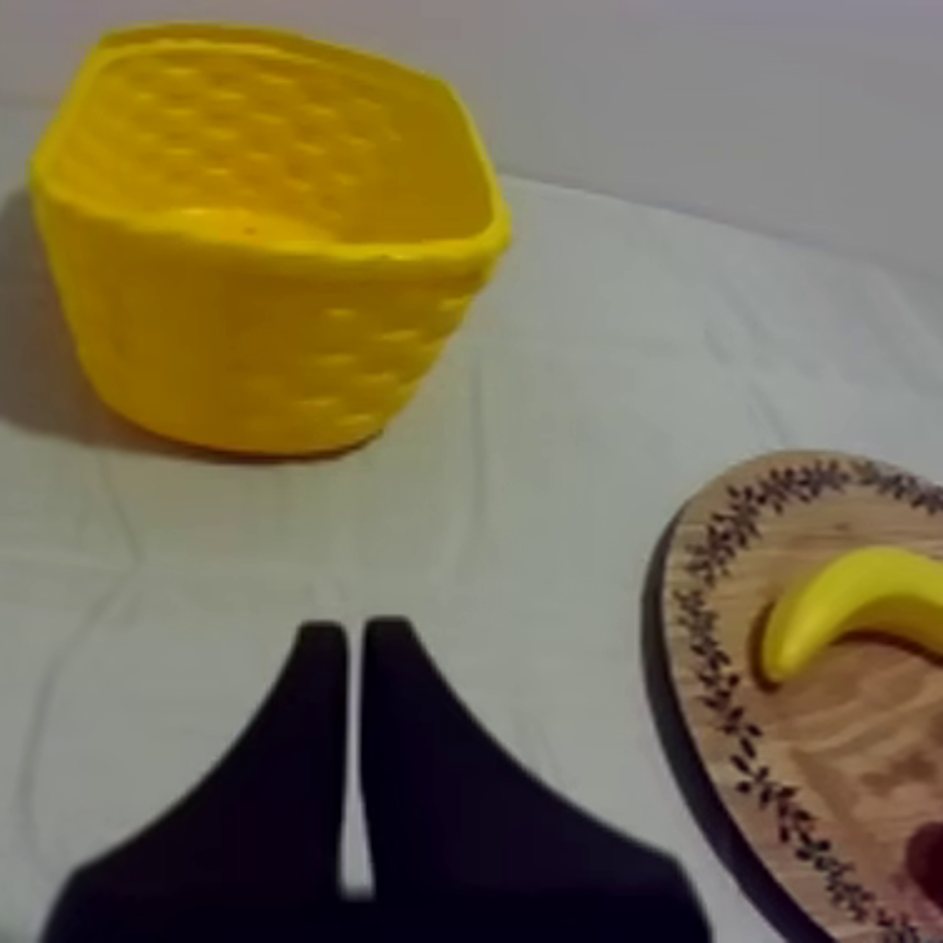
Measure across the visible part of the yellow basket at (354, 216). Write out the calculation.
Physical span ≈ 17.1 cm
Edge pixels: (32, 183), (471, 300)
Apparent span = √((471 − 32)² + (300 − 183)²) = 454 px
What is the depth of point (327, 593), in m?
0.370
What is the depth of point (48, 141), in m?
0.360
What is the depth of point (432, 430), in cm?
45.9
